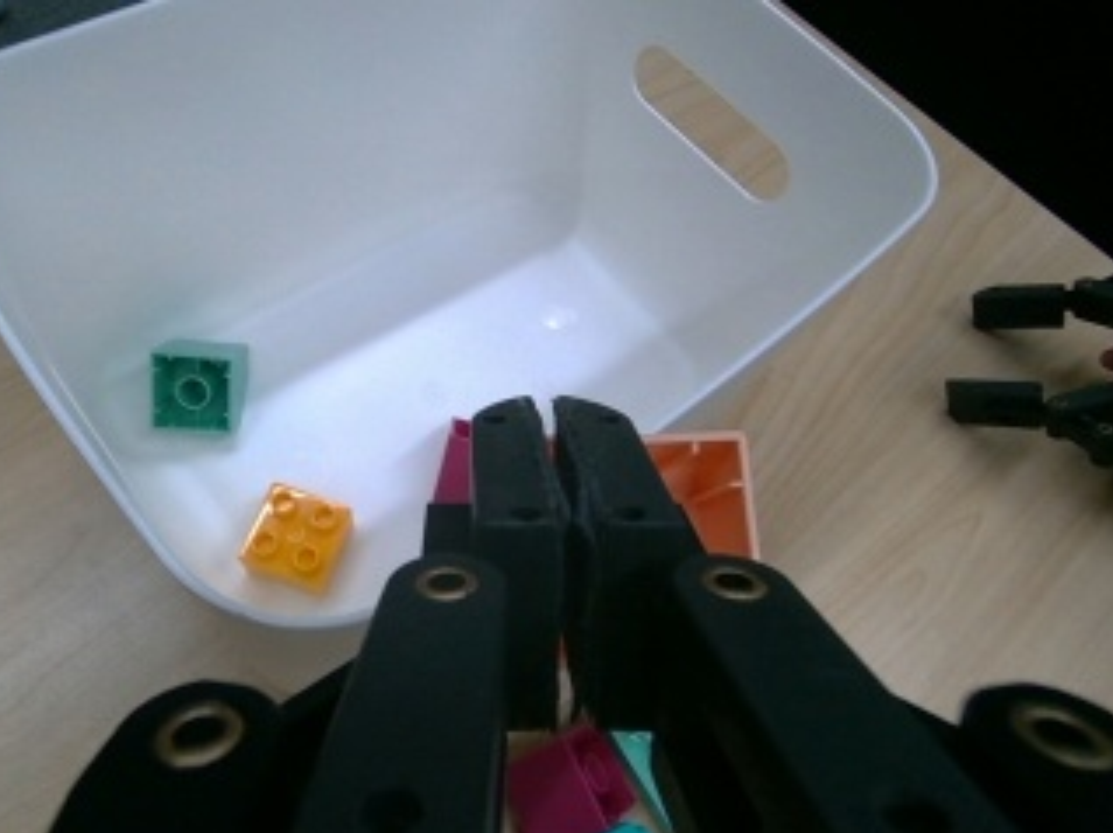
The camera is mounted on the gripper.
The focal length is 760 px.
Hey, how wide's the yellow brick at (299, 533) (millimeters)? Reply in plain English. The width of the yellow brick at (299, 533) is 34 millimeters.
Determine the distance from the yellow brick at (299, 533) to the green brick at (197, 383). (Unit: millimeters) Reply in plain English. In the real scene, the yellow brick at (299, 533) and the green brick at (197, 383) are separated by 74 millimeters, point to point.
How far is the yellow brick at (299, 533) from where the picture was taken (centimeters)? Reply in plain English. The distance from the camera to the yellow brick at (299, 533) is 28.4 centimeters.
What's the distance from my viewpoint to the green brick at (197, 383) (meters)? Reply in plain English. The estimated depth of the green brick at (197, 383) from the camera is 0.300 meters.
